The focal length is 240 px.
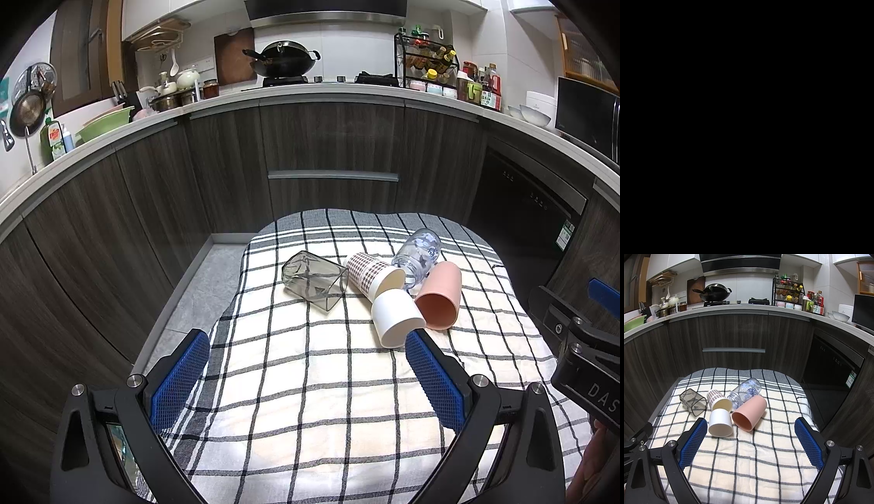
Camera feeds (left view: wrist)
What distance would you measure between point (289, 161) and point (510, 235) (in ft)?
3.145

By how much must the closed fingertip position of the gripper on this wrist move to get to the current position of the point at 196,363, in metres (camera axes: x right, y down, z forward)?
(-0.048, 0.009, -0.041)

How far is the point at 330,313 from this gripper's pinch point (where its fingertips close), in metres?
0.241

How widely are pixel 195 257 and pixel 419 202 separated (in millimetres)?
1141

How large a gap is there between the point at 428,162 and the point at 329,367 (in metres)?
0.954

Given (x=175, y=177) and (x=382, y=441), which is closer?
(x=382, y=441)

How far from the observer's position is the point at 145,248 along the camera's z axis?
29.74 inches

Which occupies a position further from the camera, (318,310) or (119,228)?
(119,228)

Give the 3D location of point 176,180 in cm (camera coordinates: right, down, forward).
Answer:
(-58.8, -36.9, 90.4)

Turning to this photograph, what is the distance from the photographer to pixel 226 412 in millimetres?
245

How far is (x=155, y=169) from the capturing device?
0.753m

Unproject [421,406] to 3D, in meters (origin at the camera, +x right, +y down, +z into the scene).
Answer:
(0.143, 0.183, 0.237)

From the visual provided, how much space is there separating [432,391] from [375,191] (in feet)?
3.410

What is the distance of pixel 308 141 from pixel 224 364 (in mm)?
892

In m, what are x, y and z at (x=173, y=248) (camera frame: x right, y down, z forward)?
(-0.598, -0.064, 0.935)

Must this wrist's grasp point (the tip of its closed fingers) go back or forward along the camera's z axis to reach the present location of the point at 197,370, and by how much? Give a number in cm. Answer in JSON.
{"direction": "back", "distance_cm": 4.1}

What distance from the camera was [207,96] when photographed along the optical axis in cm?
108.9

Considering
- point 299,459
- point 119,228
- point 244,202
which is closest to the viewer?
point 299,459

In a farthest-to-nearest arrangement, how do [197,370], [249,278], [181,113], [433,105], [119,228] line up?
1. [181,113]
2. [433,105]
3. [119,228]
4. [249,278]
5. [197,370]

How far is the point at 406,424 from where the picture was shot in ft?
0.727

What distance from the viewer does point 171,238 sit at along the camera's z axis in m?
0.921

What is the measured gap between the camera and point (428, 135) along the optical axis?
795 millimetres

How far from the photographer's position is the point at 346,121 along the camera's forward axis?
32.24 inches

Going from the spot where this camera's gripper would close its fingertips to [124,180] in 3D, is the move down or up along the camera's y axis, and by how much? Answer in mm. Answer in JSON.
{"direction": "up", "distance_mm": 317}

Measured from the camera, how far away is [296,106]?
800 mm

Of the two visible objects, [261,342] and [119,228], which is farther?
[119,228]

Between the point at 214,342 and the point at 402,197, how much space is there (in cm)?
98.8
